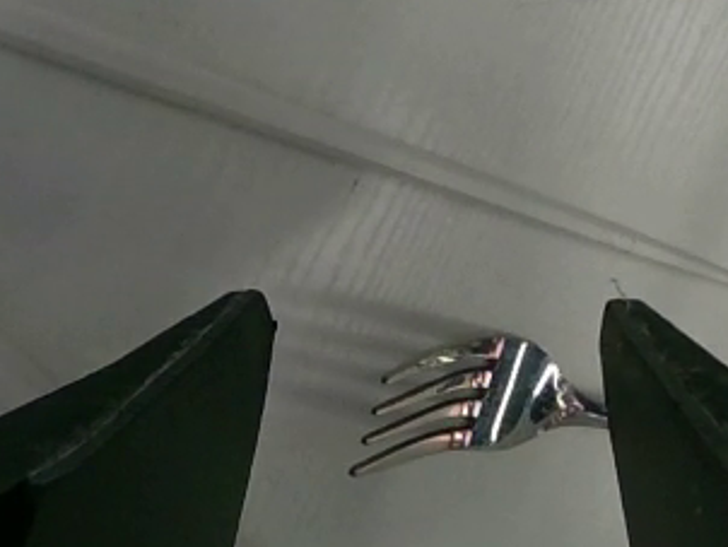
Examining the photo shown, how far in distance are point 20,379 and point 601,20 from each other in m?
0.130

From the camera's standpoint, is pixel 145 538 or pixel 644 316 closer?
pixel 145 538

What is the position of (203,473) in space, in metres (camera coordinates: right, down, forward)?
(-0.019, 0.024, 0.120)

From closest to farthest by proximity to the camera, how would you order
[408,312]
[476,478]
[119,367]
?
[119,367], [408,312], [476,478]

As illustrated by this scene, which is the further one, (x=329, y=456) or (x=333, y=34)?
(x=329, y=456)

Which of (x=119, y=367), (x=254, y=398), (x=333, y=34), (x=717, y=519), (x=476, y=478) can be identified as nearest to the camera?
(x=717, y=519)

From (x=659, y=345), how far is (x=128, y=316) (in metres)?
0.094

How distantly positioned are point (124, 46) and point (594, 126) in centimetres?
9.8

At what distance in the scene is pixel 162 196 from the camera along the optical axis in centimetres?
16.6

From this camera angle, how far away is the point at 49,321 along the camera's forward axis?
165mm

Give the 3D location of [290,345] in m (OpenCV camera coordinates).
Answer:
(-0.014, 0.014, 0.185)

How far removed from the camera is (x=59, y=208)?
0.524 ft

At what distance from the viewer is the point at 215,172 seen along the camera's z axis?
0.168 metres

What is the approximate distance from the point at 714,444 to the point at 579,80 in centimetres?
12.1

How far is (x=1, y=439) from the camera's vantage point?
0.093 m

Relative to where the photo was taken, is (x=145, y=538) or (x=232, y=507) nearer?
(x=145, y=538)

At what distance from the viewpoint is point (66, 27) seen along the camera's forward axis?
152 millimetres

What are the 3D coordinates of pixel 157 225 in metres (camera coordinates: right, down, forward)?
(-0.035, -0.009, 0.167)

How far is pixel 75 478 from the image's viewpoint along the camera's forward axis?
0.083 meters

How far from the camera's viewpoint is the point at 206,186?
0.552ft

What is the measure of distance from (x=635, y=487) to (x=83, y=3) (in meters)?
0.111

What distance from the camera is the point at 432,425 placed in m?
0.204
